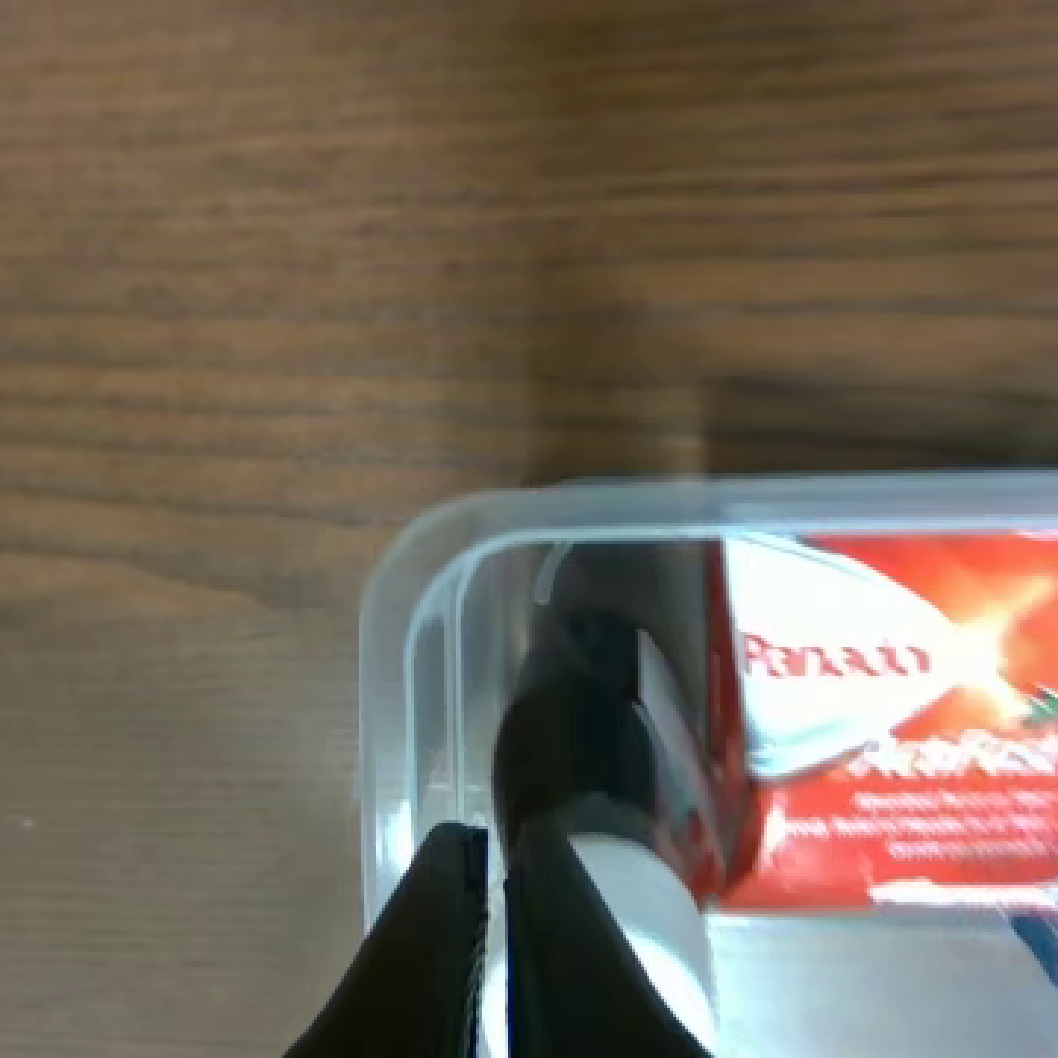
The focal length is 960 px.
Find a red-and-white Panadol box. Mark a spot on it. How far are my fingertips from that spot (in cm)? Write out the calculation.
Where the fingertips would meet: pixel (464, 867), depth ≈ 9.5 cm
Red-and-white Panadol box: pixel (900, 642), depth ≈ 18.0 cm
Forward = object depth − fingertip depth = 18.0 − 9.5 = 8.5 cm
Right of the fingertips ≈ 8.2 cm
Down from the fingertips ≈ -1.2 cm
Total distance = √(forward² + right² + down²) = √(8.5² + 8.2² + (-1.2)²) = 11.9 cm
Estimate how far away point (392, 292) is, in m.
0.221
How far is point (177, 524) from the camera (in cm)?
23.7
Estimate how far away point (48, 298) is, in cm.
23.1
